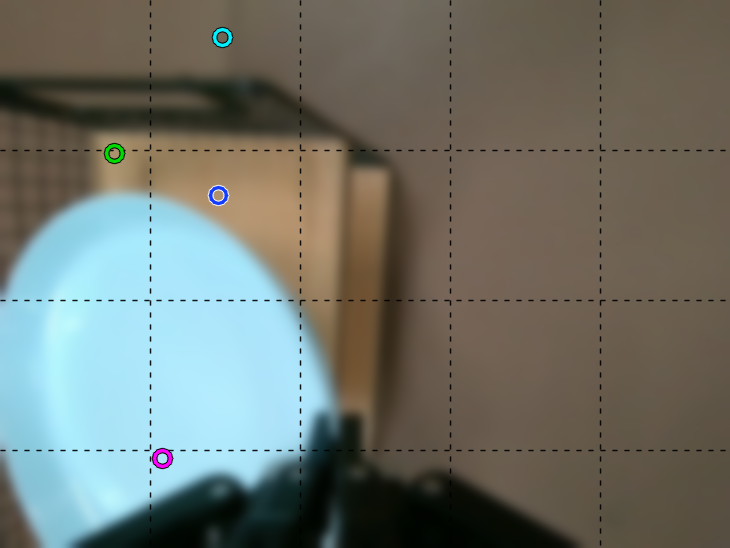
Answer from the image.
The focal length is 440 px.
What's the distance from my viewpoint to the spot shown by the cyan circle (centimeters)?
about 39.0 cm
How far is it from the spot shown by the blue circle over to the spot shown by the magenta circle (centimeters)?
about 13.4 cm
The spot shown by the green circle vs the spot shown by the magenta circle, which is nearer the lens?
the spot shown by the magenta circle
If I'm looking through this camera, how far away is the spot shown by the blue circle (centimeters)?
about 24.2 cm
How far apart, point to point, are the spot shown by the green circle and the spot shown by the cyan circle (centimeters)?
about 20.1 cm
